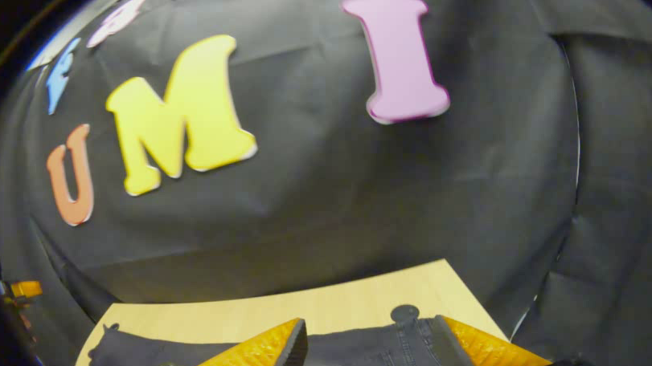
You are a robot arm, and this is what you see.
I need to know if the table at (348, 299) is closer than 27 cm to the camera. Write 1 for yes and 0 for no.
0

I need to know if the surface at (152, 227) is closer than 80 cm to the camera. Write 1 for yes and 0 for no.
1

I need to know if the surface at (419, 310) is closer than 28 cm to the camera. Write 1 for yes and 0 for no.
0

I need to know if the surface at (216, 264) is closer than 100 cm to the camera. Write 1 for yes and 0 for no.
1

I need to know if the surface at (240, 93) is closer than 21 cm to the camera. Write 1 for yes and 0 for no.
0

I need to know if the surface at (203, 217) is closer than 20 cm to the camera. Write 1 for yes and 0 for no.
0

